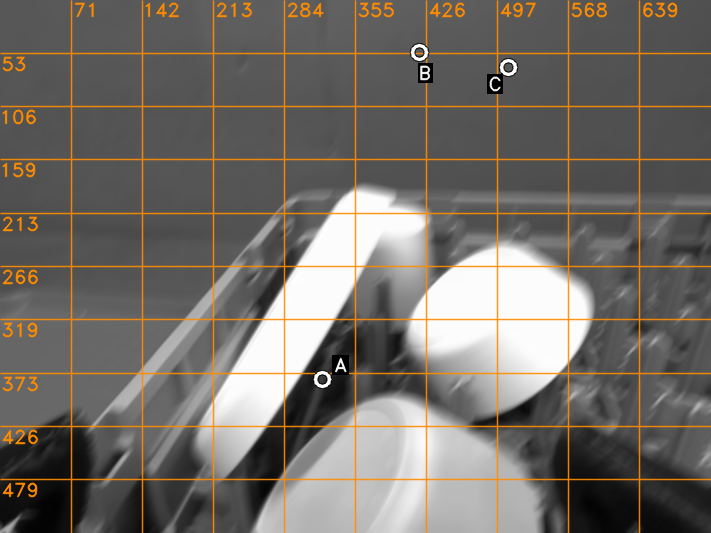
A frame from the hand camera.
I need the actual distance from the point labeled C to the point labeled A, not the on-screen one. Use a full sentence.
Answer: The distance from the point labeled C to the point labeled A is 390 mm.
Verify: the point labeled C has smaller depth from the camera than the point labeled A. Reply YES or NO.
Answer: NO
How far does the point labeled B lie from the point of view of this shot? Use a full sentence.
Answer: The point labeled B lies at roughly 530 mm from the camera.
